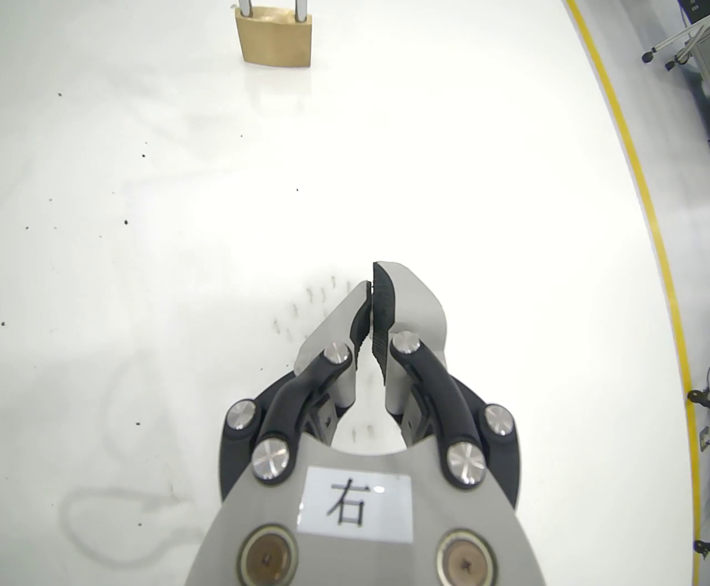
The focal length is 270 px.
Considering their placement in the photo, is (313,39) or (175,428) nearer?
(175,428)

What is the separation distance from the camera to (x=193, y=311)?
5.74 inches

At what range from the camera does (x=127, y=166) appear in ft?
0.480

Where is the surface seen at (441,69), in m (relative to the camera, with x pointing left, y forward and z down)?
(-0.063, 0.203, -0.170)

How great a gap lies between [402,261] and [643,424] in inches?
10.14

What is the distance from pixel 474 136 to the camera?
0.667 feet

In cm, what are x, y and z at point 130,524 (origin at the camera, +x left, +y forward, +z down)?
(12.7, 12.4, 13.1)

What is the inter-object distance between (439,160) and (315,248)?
0.114m

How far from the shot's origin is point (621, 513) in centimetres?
19.8

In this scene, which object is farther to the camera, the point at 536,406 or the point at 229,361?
the point at 536,406

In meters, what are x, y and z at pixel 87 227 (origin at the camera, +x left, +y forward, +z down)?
(0.158, 0.138, -0.032)

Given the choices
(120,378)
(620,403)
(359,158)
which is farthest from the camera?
(620,403)

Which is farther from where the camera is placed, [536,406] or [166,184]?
[536,406]

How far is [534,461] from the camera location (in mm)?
183

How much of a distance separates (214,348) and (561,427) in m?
0.247

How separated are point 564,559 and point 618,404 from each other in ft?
0.422

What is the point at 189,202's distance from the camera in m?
0.152

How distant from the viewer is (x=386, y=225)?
0.179m

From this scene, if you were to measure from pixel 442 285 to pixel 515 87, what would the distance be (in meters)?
0.190

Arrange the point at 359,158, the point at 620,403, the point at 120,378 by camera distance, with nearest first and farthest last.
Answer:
the point at 120,378
the point at 359,158
the point at 620,403

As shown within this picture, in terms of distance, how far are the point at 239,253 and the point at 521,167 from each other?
0.222 meters

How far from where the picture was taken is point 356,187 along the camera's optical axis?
17.7 cm

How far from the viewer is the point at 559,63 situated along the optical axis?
0.235 m
